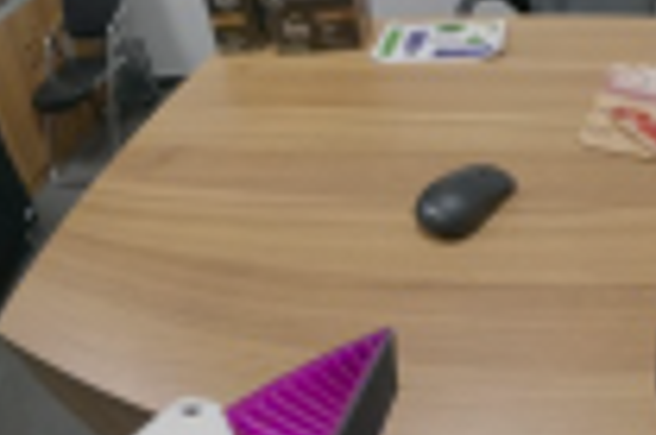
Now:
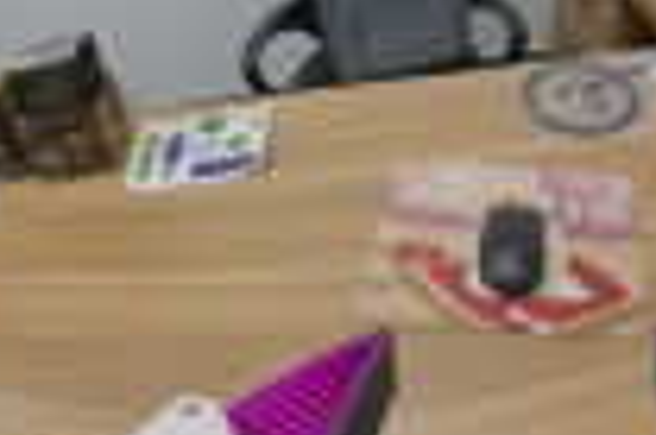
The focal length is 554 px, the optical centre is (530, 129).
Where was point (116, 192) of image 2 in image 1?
[361, 60]
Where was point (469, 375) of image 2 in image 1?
out of view
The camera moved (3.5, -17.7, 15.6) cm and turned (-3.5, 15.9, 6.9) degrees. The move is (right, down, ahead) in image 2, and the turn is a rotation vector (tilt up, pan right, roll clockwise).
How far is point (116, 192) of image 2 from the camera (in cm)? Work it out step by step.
In image 1: (361, 60)
Lens distortion: too large to triangulate
Depth: about 53.1 cm
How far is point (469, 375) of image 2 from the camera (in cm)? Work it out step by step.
In image 1: out of view, so can't triangulate
Depth: about 41.1 cm
